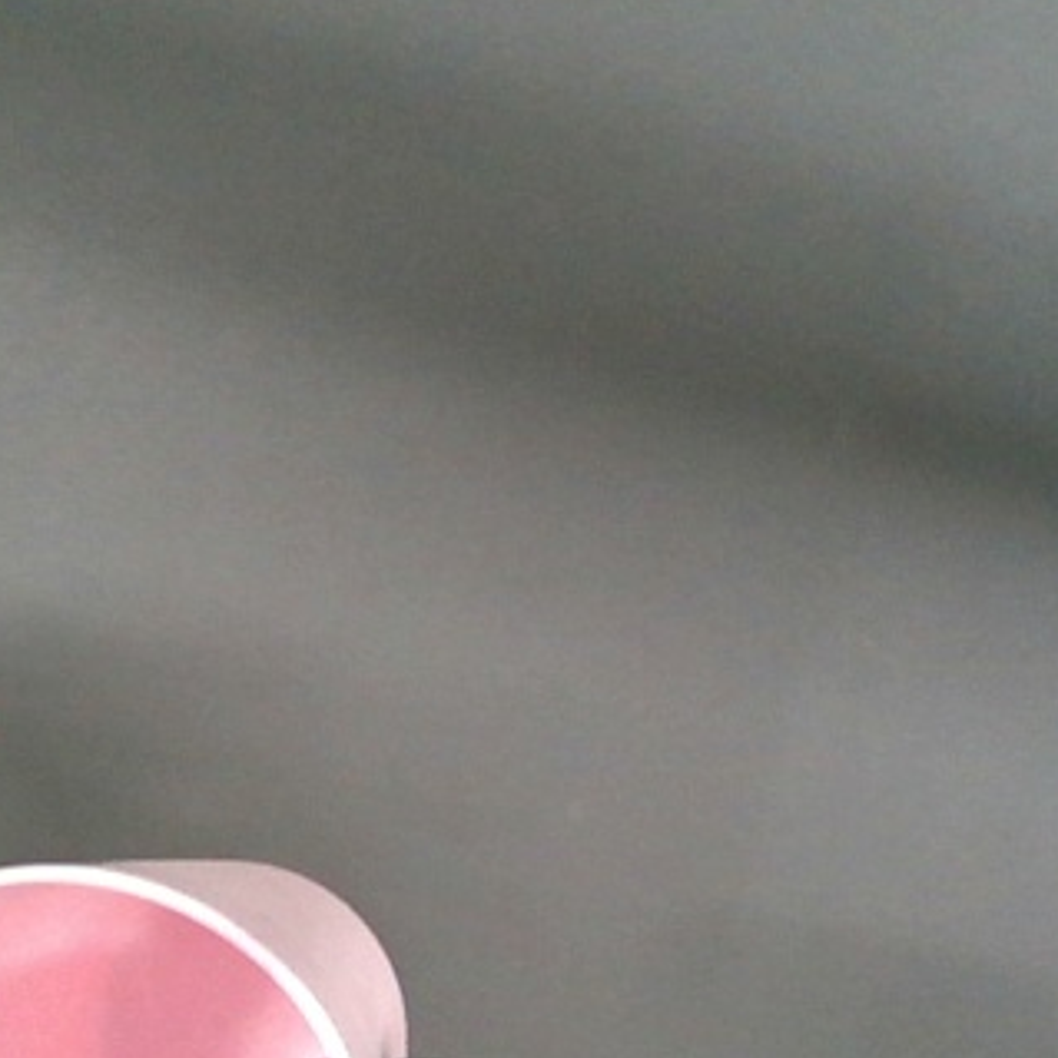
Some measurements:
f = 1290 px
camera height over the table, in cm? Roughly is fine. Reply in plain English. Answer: It's 46 cm up.
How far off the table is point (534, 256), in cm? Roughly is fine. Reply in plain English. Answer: It's 0 cm up.
